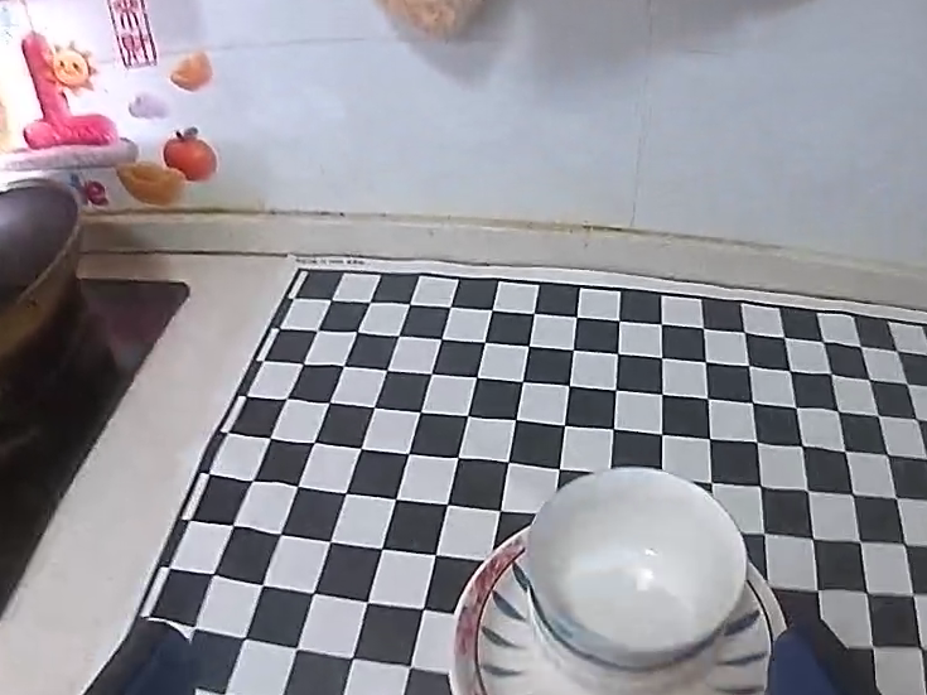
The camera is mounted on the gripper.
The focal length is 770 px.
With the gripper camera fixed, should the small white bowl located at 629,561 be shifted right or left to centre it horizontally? Left.
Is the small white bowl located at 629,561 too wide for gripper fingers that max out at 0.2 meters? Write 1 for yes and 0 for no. 0
